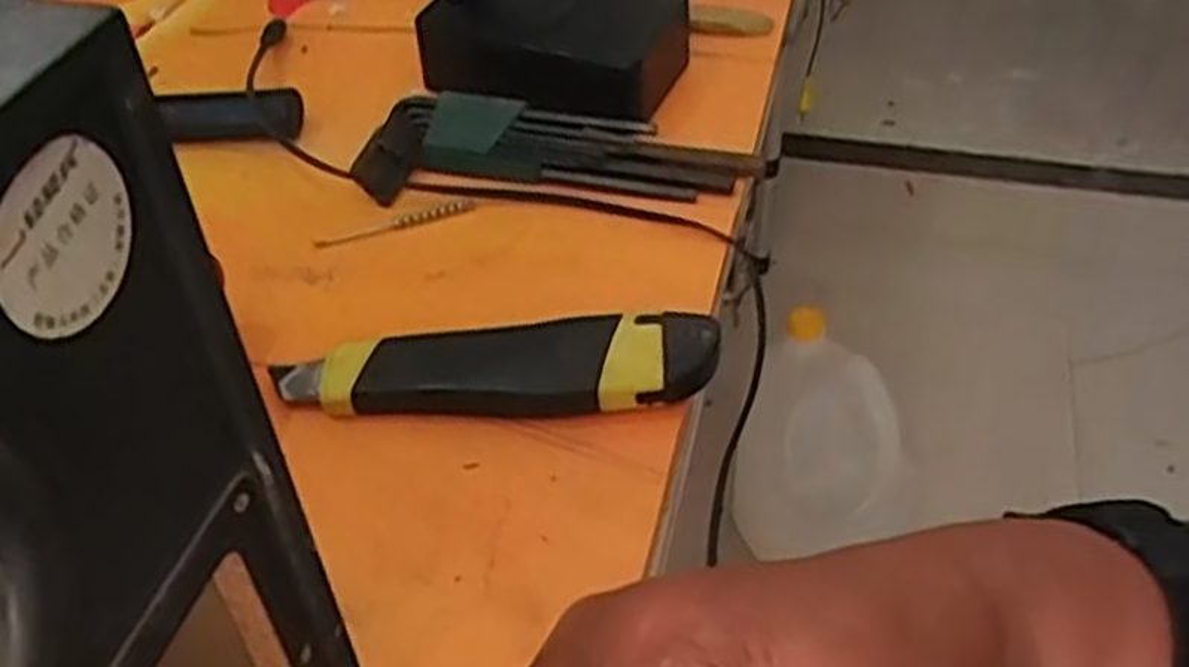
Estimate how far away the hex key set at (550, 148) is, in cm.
49.4
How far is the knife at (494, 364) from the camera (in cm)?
39.6
